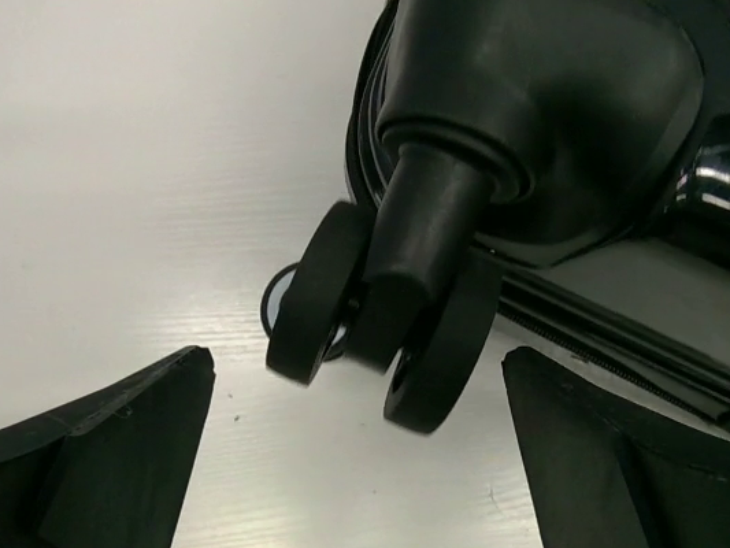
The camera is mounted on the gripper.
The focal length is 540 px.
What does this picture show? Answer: A black twin-wheel caster on a dark housing is seen between two dark gripper fingers, above a pale surface.
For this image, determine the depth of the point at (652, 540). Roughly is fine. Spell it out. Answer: seven centimetres
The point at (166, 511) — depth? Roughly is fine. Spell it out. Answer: twelve centimetres
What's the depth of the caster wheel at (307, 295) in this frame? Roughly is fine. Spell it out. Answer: fourteen centimetres
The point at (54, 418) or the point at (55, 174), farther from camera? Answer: the point at (55, 174)
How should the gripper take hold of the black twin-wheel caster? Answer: Gently, from both outer sides.
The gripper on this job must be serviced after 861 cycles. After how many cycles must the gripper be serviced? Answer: The gripper must be serviced after 861 cycles.
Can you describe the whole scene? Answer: A pale, slightly shiny surface fills most of the view, with a few small dark specks on it. A black double-wheeled caster extends from a rounded black housing at the upper right, and a thin dark ring shows partly behind one wheel. Two dark gripper fingers reach in from the lower left and lower right corners.
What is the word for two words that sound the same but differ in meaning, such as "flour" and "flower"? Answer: They are called homophones.
